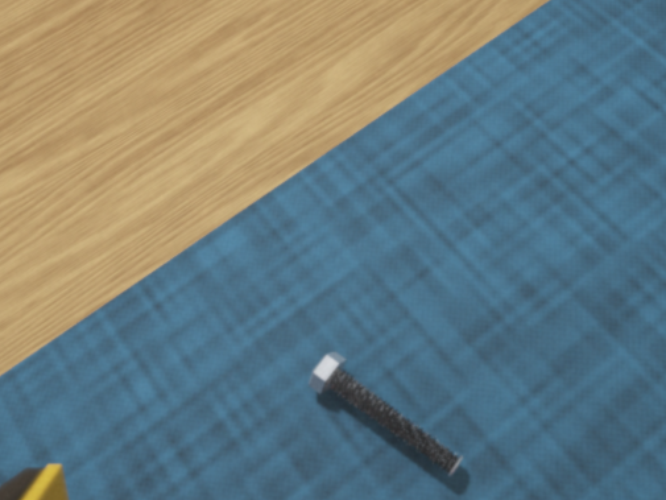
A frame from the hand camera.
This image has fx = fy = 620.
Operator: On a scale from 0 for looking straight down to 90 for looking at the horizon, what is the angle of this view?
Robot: around 26°
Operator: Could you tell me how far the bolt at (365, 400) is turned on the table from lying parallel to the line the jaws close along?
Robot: around 39°
